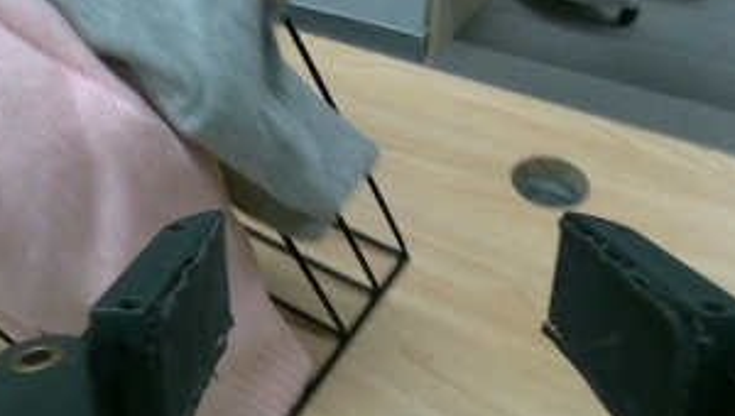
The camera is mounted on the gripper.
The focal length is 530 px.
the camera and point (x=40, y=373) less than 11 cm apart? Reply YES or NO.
YES
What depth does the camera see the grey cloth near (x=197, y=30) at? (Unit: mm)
147 mm
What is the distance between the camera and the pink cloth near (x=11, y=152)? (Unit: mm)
131 mm
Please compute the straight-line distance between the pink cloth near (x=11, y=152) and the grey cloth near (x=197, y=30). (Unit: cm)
5.8 cm
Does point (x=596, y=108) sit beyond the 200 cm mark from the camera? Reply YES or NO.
NO
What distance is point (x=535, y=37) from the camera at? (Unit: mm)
1615 mm
